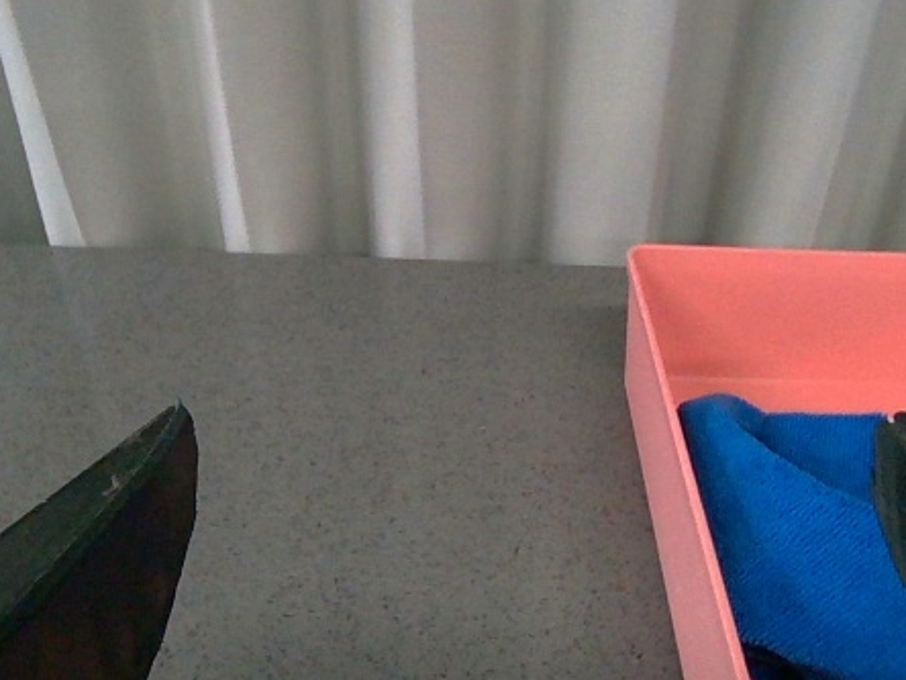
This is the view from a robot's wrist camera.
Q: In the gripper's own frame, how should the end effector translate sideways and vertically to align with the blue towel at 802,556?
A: right 13.5 cm, then down 20.4 cm
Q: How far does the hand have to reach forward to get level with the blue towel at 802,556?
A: 14.9 cm
